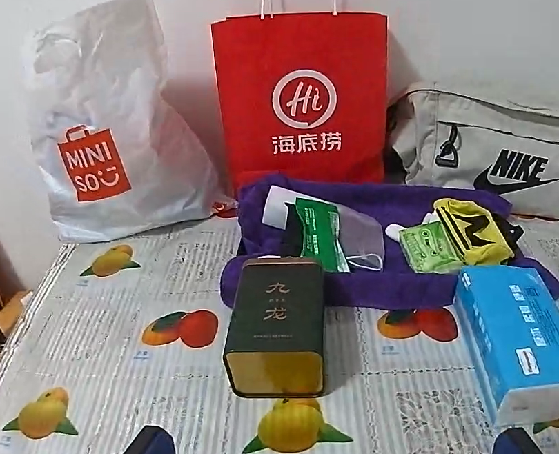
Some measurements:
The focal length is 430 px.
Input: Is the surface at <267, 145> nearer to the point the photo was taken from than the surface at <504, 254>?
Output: no
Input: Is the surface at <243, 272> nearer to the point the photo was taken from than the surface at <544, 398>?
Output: no
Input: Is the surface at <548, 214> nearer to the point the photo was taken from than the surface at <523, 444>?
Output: no
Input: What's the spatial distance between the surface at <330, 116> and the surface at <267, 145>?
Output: about 9.7 centimetres
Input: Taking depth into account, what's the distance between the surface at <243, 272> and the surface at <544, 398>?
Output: about 29.1 centimetres
